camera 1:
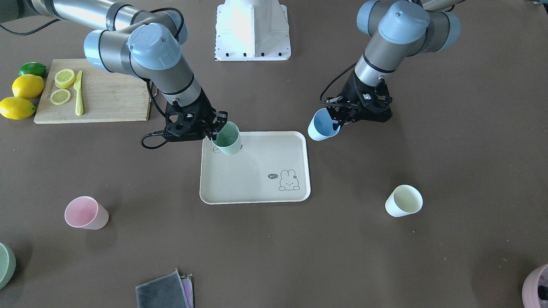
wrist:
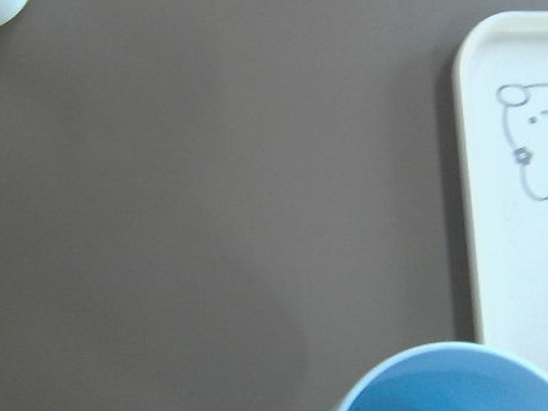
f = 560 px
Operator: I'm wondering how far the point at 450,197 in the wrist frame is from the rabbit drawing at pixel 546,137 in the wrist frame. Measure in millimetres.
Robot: 67 mm
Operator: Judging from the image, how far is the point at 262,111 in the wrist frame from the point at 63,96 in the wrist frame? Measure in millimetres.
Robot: 95 mm
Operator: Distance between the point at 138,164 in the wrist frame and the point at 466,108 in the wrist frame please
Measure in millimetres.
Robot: 168 mm
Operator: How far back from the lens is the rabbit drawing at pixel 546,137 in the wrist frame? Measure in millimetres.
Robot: 306 mm
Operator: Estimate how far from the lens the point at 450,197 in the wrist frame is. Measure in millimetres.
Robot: 293 mm
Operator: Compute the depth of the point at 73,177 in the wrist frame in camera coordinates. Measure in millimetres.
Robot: 260 mm
